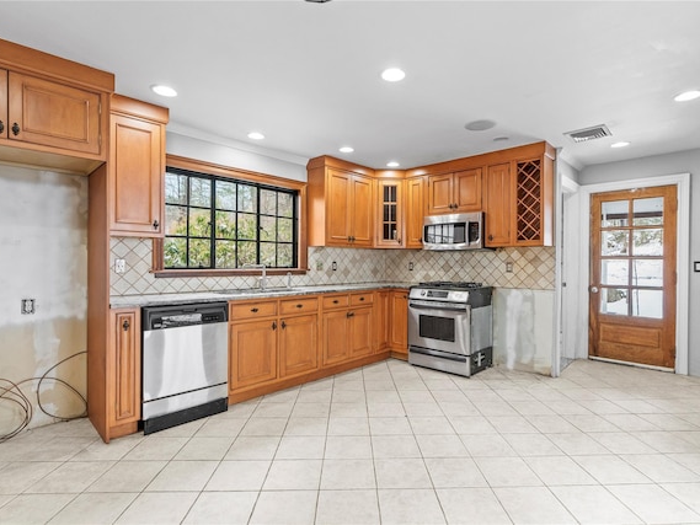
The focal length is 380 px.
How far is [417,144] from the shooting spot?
3.98m

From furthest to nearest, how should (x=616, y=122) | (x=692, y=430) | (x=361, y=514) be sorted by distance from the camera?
1. (x=616, y=122)
2. (x=692, y=430)
3. (x=361, y=514)

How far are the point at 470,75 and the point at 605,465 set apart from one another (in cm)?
258

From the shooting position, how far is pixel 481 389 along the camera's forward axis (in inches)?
146

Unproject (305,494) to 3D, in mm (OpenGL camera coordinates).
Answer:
(-230, -1228, -2043)

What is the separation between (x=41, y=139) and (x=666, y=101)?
4.30 m

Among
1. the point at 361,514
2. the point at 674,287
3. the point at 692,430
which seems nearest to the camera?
the point at 361,514

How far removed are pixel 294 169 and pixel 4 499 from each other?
3.56m

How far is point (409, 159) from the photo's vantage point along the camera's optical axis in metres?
4.56

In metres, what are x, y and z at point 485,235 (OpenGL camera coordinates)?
(1.54, 0.31, -4.29)

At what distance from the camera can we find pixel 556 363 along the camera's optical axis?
4.05 m

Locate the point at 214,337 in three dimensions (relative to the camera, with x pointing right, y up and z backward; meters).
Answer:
(-1.08, -0.60, -3.14)

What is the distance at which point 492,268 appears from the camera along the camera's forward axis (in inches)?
182

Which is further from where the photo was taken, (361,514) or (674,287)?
(674,287)

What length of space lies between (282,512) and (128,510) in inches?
29.7

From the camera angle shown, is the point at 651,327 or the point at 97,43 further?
the point at 651,327

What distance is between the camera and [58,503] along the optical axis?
78.9 inches

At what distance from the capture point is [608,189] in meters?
4.57

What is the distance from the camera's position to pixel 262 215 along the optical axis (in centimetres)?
431

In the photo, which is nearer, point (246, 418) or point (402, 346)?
point (246, 418)

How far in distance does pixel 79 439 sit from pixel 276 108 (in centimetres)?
278

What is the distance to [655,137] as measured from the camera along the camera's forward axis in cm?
363

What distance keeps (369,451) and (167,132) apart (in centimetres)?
313
